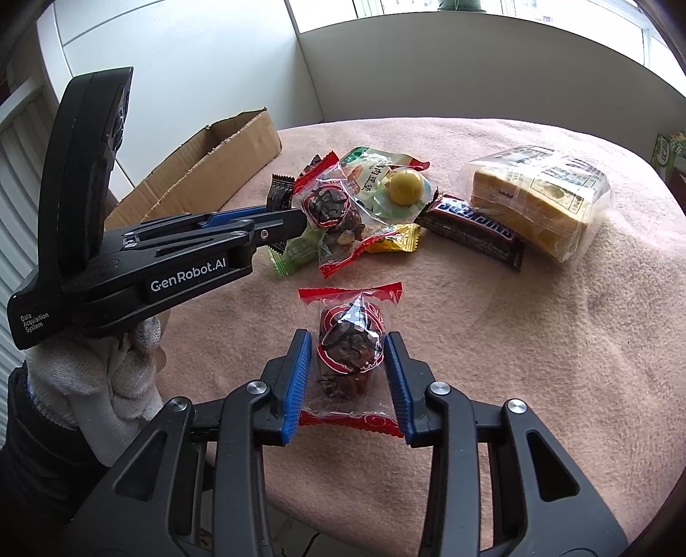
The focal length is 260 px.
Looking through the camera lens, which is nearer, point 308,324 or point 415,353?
point 415,353

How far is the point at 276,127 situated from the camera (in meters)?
0.615

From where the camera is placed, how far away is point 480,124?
257mm

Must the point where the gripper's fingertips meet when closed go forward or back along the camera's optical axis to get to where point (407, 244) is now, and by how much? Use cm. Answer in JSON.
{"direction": "forward", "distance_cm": 4.1}

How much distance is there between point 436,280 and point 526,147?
0.144m

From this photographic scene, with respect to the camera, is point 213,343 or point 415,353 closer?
point 415,353

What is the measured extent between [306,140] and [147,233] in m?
0.262

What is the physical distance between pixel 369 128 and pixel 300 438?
34.0 centimetres

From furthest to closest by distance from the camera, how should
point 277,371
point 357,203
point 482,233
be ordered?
point 357,203 → point 482,233 → point 277,371

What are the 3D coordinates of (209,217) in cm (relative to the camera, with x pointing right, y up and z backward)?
(-9.2, 3.6, -16.1)

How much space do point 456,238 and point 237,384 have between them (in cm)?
17.0

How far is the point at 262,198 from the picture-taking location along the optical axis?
266 millimetres

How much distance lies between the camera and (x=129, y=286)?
0.068 m

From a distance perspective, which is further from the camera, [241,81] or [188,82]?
[241,81]

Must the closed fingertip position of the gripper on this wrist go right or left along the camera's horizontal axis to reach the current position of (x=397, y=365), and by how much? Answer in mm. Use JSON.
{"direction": "right", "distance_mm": 19}

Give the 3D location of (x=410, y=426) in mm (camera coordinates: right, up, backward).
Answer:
(20, -46, -67)

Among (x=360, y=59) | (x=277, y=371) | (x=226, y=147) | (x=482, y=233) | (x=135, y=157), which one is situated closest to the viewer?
(x=277, y=371)

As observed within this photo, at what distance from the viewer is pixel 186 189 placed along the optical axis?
0.733 feet

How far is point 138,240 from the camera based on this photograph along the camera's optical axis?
0.119 meters

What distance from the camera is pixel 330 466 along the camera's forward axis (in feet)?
0.336

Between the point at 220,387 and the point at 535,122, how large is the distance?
834 millimetres

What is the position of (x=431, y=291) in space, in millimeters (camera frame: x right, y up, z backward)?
(52, -12, -151)

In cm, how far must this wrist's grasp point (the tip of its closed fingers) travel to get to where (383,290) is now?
3.3

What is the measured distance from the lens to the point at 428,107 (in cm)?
61.0

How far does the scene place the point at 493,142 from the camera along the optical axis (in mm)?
229

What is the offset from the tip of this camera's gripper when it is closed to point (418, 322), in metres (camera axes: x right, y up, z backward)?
(0.040, 0.007, -0.012)

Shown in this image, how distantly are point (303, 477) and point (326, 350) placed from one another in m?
0.070
